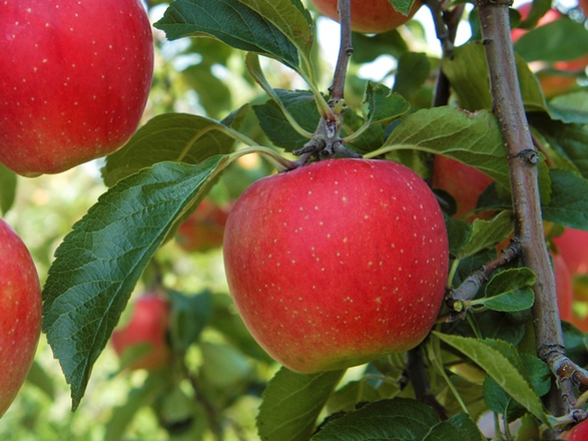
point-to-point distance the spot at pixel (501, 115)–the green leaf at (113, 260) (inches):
7
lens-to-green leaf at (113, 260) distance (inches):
17
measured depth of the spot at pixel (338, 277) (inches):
18
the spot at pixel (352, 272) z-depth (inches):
18
